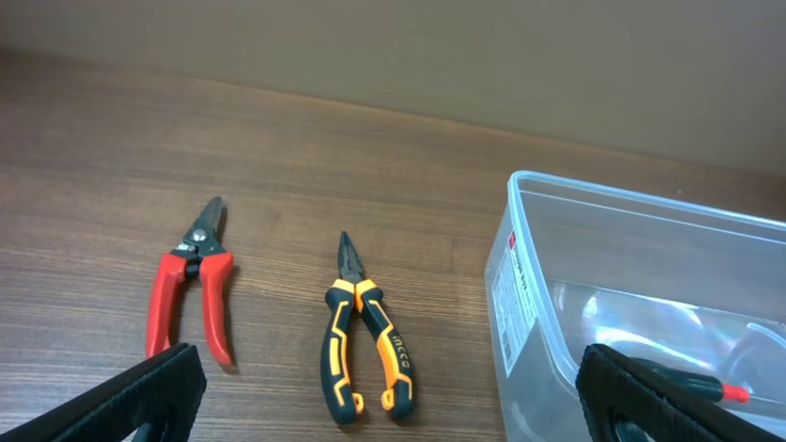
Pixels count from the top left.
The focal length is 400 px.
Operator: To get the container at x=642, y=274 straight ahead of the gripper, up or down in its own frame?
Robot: down
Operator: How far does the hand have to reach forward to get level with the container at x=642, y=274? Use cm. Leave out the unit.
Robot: 22.3
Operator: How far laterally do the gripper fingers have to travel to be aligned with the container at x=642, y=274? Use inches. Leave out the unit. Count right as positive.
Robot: +8.7
